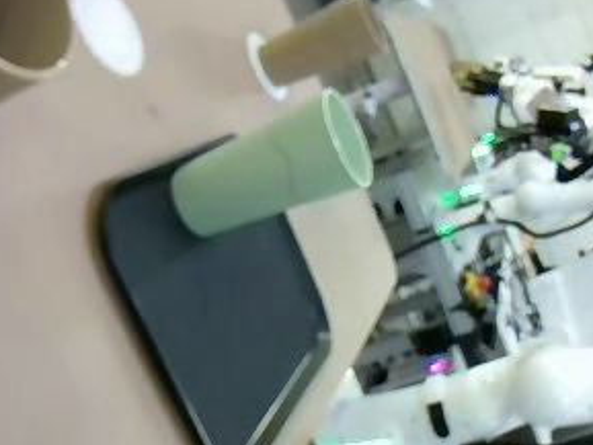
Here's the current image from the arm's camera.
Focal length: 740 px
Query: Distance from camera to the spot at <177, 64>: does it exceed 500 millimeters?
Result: yes
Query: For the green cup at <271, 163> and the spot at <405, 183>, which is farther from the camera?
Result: the spot at <405, 183>
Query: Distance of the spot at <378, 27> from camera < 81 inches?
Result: yes
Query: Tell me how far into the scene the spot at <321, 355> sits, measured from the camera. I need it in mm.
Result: approx. 791 millimeters
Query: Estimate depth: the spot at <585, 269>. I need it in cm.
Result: approx. 272.1 centimeters
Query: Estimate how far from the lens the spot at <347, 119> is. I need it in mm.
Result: approx. 649 millimeters
